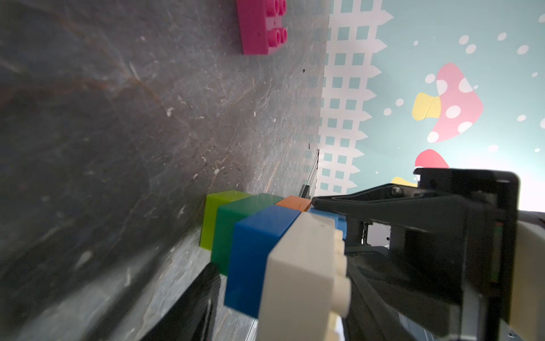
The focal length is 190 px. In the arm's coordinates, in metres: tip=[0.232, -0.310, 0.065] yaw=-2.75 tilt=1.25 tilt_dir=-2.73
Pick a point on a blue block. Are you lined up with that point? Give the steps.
Blue block: at (260, 230)
Spot straight below the gripper: (219, 255)
Error right in the image ≈ 0.000 m
Error up in the image ≈ 0.024 m
Image right, in the arm's axes = (cos(yaw), sin(yaw)) = (cos(-2.75), sin(-2.75)) = (-0.924, -0.382)
Image up, in the arm's axes = (-sin(yaw), cos(yaw)) = (0.382, -0.924)
Move = error right × image right + error up × image up = 0.000 × (-0.924, -0.382) + 0.024 × (0.382, -0.924) = (0.009, -0.022) m
Goal = tip + move = (0.232, -0.310) + (0.009, -0.022) = (0.241, -0.332) m
Distance to move = √(0.009² + (-0.022)²) = 0.024 m
Lined up (within 0.02 m)? 0.024 ≥ 0.02, so no
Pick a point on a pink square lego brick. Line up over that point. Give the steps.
Pink square lego brick: at (264, 34)
Spot straight below the gripper: (219, 255)
Error right in the image ≈ 0.078 m
Error up in the image ≈ 0.105 m
Image right, in the arm's axes = (cos(yaw), sin(yaw)) = (cos(-2.75), sin(-2.75)) = (-0.924, -0.382)
Image up, in the arm's axes = (-sin(yaw), cos(yaw)) = (0.382, -0.924)
Move = error right × image right + error up × image up = 0.078 × (-0.924, -0.382) + 0.105 × (0.382, -0.924) = (-0.032, -0.127) m
Goal = tip + move = (0.232, -0.310) + (-0.032, -0.127) = (0.200, -0.437) m
Distance to move = √((-0.032)² + (-0.127)²) = 0.131 m
Lined up before moving (within 0.02 m)? 0.131 ≥ 0.02, so no
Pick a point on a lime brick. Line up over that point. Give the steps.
Lime brick: at (216, 199)
Spot straight below the gripper: (219, 255)
Error right in the image ≈ 0.020 m
Error up in the image ≈ 0.019 m
Image right, in the arm's axes = (cos(yaw), sin(yaw)) = (cos(-2.75), sin(-2.75)) = (-0.924, -0.382)
Image up, in the arm's axes = (-sin(yaw), cos(yaw)) = (0.382, -0.924)
Move = error right × image right + error up × image up = 0.020 × (-0.924, -0.382) + 0.019 × (0.382, -0.924) = (-0.011, -0.025) m
Goal = tip + move = (0.232, -0.310) + (-0.011, -0.025) = (0.221, -0.335) m
Distance to move = √((-0.011)² + (-0.025)²) = 0.027 m
Lined up before moving (within 0.02 m)? 0.027 ≥ 0.02, so no
